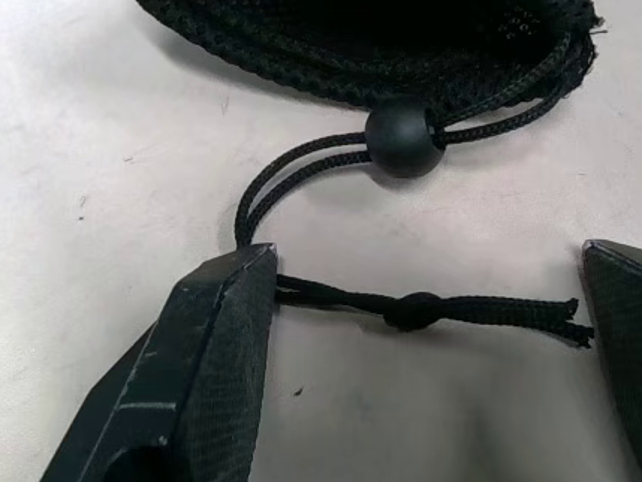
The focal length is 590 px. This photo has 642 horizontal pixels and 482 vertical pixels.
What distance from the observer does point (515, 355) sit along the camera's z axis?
9.4 cm

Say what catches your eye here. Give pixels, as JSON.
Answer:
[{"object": "drawstring cord", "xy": [410, 304]}, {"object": "round cord stopper", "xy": [404, 139]}]

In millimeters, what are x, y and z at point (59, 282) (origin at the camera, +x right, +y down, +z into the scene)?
(-46, 7, 110)

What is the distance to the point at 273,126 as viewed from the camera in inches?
5.04

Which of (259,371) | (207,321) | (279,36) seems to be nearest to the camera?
(207,321)

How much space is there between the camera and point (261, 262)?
9.9 centimetres

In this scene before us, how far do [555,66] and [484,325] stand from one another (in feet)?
0.16

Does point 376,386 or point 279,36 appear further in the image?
point 279,36

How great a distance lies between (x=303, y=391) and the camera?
95 mm

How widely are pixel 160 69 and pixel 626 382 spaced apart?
0.12 metres

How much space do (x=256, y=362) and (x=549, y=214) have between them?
58mm

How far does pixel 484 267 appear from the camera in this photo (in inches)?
3.95

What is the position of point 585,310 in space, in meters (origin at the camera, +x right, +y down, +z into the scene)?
(0.044, 0.012, 0.096)

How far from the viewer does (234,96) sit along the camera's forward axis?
0.14 metres

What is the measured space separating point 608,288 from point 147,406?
0.231ft

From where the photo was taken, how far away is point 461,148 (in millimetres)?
118

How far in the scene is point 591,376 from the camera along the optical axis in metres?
0.09
